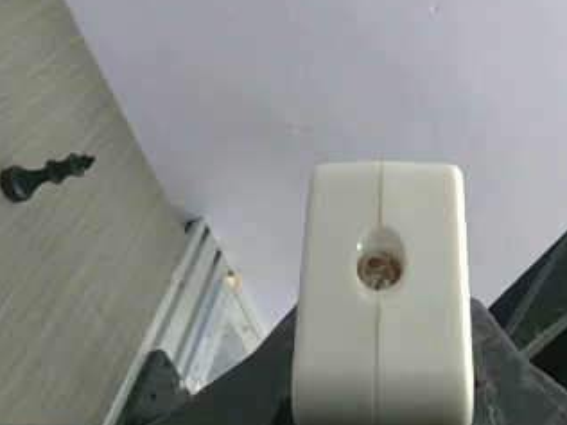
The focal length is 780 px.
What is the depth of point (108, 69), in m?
0.729
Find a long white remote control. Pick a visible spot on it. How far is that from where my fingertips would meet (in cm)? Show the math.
Where the fingertips would meet: at (383, 306), depth ~ 14.9 cm
Long white remote control: at (381, 298), depth ~ 8.8 cm
Forward = object depth - fingertip depth = 8.8 - 14.9 = -6.1 cm
Right of the fingertips ~ 0.1 cm
Down from the fingertips ~ -0.8 cm
Distance = sqrt(forward**2 + right**2 + down**2) = sqrt((-6.1)**2 + 0.1**2 + (-0.8)**2) = 6.2 cm
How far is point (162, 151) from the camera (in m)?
0.772
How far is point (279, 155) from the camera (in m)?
0.788
